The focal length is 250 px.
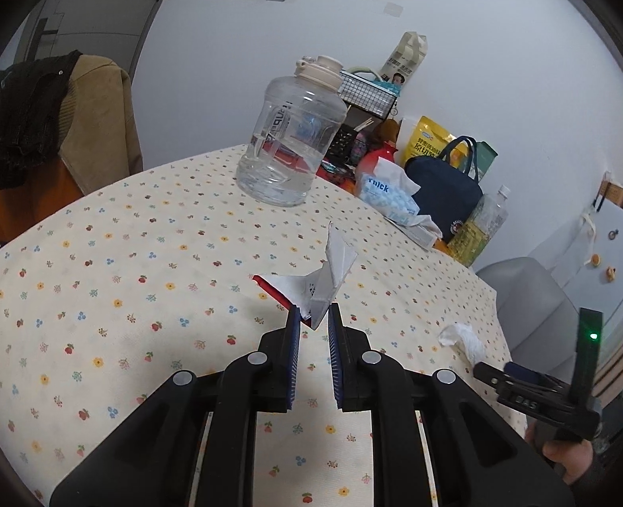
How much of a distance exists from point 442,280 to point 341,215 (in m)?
0.223

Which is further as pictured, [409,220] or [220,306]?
[409,220]

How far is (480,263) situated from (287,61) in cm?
122.0

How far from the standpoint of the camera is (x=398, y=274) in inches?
13.61

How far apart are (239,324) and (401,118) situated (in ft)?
2.960

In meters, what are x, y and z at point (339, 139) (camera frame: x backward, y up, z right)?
(-0.709, 0.359, 0.087)

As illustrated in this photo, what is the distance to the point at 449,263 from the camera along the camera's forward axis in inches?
18.51

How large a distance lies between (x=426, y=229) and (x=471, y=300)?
0.238m

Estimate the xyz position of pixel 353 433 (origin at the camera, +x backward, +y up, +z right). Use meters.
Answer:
(-0.140, -0.130, 0.030)

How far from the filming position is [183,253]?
204mm

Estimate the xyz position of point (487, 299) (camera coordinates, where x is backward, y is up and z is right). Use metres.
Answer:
(-0.456, -0.108, 0.410)

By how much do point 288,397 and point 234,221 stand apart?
23.9 cm

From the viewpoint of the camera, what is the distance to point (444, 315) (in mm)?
313

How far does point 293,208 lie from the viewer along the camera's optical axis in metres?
0.361

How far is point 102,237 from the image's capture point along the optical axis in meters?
0.166

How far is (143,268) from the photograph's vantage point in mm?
170

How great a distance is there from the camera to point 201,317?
166 mm

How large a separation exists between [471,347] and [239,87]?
115.0 cm

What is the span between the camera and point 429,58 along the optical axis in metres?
0.616

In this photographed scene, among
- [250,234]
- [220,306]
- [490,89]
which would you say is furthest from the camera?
[490,89]

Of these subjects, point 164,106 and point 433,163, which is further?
point 164,106

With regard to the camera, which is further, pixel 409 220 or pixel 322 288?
pixel 409 220

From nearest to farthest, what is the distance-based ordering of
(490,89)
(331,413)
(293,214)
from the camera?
1. (331,413)
2. (293,214)
3. (490,89)
